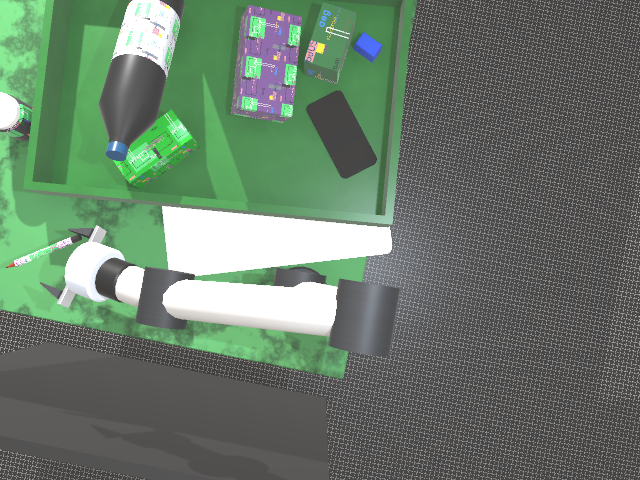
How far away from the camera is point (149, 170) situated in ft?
3.54

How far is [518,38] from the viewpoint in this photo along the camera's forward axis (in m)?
1.92

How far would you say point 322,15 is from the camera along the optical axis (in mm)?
1079

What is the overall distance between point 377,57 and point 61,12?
21.37 inches

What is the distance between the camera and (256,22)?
1075mm

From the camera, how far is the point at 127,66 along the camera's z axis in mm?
1002

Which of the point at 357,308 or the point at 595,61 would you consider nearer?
the point at 357,308

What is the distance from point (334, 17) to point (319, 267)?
1.363 feet

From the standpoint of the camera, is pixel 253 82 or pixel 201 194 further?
pixel 201 194

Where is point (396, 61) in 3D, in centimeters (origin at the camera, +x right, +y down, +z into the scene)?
(13.1, -30.7, 113.6)

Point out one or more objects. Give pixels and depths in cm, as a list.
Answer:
- phone [341,134]: 113.8 cm

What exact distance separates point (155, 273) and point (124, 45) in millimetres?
366

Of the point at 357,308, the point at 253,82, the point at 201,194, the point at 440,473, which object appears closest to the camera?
the point at 357,308

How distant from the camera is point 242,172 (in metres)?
1.14

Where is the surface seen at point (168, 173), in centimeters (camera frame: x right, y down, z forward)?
(-26.2, -11.5, 114.3)

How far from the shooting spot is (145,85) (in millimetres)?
1001

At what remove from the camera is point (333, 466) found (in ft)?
6.10

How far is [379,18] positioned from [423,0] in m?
0.85
